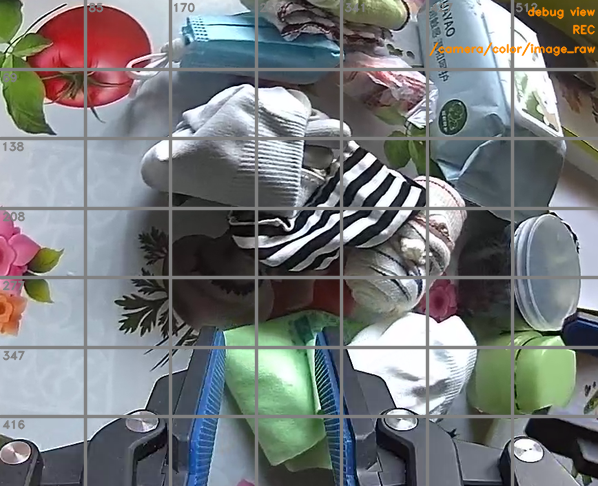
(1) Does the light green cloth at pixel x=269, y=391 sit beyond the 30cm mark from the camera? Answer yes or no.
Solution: no
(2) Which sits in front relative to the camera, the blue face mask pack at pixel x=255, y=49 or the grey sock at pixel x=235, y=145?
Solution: the grey sock
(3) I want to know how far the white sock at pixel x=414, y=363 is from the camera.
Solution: 19cm
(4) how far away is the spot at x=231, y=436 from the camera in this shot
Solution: 19cm
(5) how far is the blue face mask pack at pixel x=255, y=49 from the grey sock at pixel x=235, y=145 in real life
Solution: 7cm
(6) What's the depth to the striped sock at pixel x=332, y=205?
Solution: 20cm
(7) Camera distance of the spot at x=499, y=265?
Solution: 24cm
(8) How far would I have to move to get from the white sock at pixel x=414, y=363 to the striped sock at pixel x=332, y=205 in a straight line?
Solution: 9cm
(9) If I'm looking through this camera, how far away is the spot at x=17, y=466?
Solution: 6cm
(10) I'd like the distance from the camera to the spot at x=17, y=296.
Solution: 16cm
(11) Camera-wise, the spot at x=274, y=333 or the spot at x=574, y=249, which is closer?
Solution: the spot at x=274, y=333
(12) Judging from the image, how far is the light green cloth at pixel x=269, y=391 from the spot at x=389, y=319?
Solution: 7cm
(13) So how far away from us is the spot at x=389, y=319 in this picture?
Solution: 21cm
